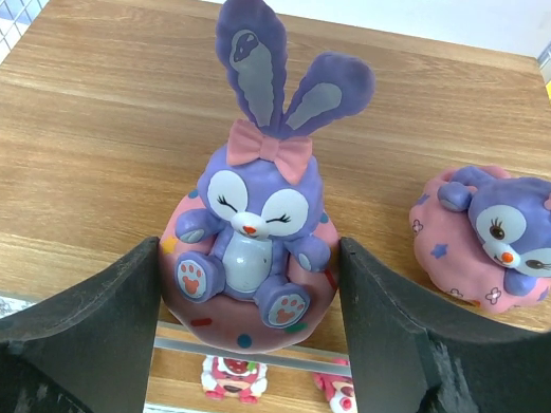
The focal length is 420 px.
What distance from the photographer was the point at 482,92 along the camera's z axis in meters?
0.23

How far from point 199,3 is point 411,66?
129 mm

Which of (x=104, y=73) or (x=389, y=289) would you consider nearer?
(x=389, y=289)

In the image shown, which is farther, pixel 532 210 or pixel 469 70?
pixel 469 70

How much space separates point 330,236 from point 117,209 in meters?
0.09

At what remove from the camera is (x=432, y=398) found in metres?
0.07

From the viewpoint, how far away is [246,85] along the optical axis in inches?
4.03

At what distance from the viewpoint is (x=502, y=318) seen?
0.525 feet

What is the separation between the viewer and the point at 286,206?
0.380ft

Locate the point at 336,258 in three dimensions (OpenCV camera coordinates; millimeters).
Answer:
(20, 17, 137)

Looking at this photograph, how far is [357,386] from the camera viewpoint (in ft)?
0.38

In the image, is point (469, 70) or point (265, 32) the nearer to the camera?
point (265, 32)

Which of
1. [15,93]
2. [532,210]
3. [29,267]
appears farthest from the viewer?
[15,93]

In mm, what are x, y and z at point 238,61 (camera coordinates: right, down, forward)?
(-9, -35, 98)

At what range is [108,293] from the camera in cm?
9.5

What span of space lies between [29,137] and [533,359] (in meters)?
0.20

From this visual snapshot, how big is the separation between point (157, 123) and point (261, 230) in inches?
3.95

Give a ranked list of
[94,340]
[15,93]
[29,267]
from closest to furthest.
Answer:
1. [94,340]
2. [29,267]
3. [15,93]

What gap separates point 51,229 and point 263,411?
26.5 centimetres

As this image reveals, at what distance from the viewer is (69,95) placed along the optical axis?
0.20 meters

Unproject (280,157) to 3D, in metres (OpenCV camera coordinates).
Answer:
(0.001, -0.013, 0.113)

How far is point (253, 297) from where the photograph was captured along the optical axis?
0.414 feet
